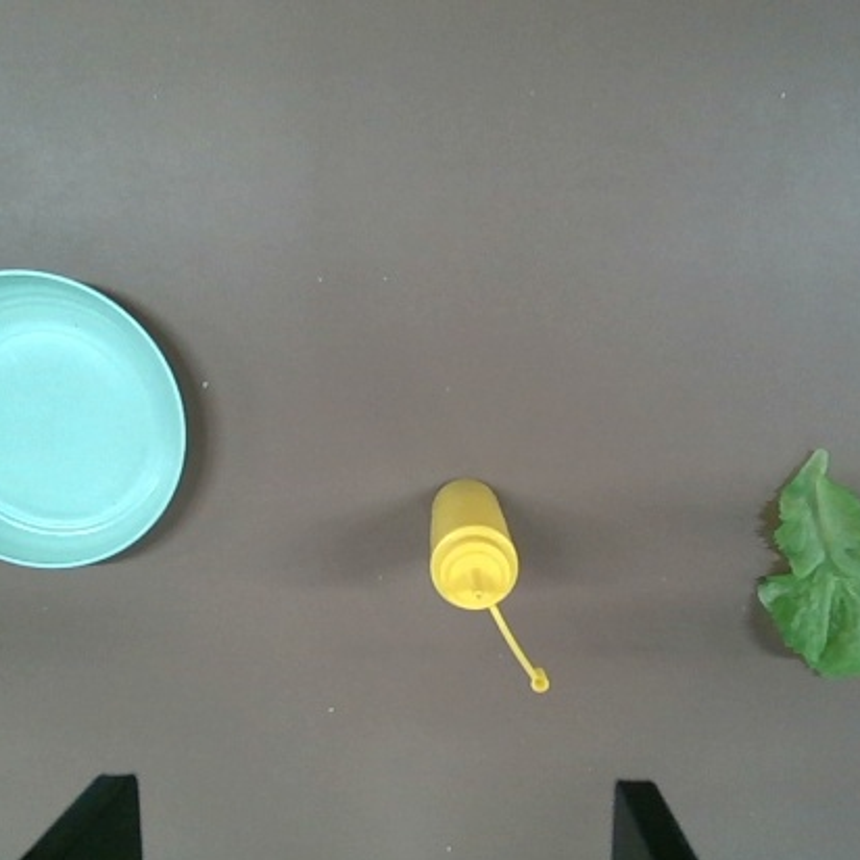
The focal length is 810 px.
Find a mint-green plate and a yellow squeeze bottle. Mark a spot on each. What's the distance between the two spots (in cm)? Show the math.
Mint-green plate: pixel (36, 418), depth: about 55.0 cm
Yellow squeeze bottle: pixel (476, 564), depth: about 42.6 cm
Difference across the image: about 30.9 cm
Depth difference = 55.0 - 42.6 = 12.4 cm
Total distance = sqrt(difference across the image^2 + depth difference^2) = sqrt(30.9^2 + 12.4^2) = 33.3 cm
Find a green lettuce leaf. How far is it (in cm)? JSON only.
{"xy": [852, 595], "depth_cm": 57.3}
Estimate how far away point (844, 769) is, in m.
0.62
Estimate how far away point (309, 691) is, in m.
0.61
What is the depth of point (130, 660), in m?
0.60
